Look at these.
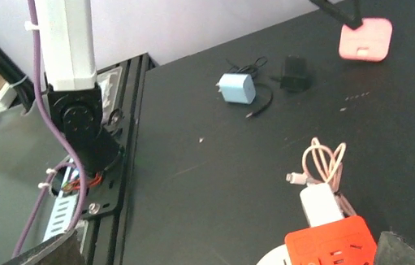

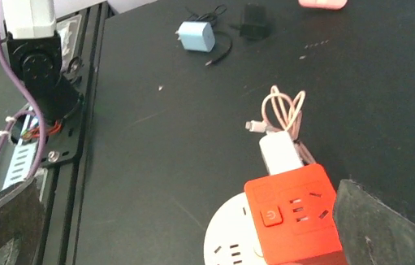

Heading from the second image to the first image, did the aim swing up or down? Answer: Up.
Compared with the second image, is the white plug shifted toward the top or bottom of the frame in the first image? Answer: Bottom.
